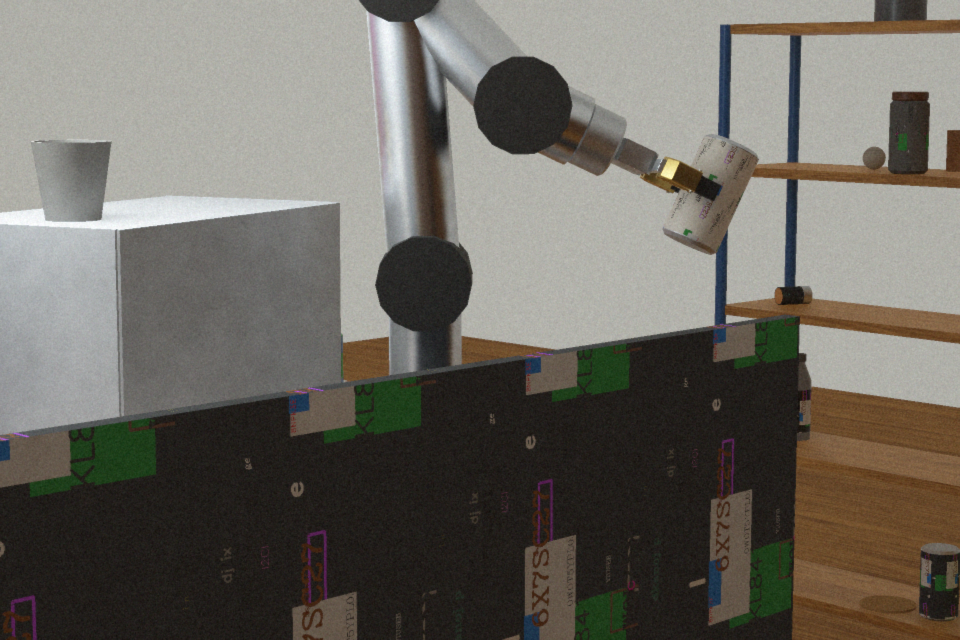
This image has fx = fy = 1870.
### What's the depth to the cup at pixel x=72, y=178? [m]
1.91 metres

### Is the can at pixel x=703, y=213 in excess of 1 metre from the lens? Yes or no?
yes

### which is nearer, the spot at x=536, y=489 or the spot at x=381, y=354
the spot at x=536, y=489

### Identify the one closer to the camera: the spot at x=951, y=147 or the spot at x=145, y=325.
the spot at x=145, y=325

### What's the front-to-back distance from the spot at x=436, y=254 to the spot at x=724, y=133, relative to the camera? [m]
1.32 metres

### Is the camera more than 1 metre away from the spot at x=350, y=472? Yes or no?
yes

### Tell me how far it is between the spot at x=951, y=147 and the cup at pixel x=72, y=178. [m]
1.79 metres

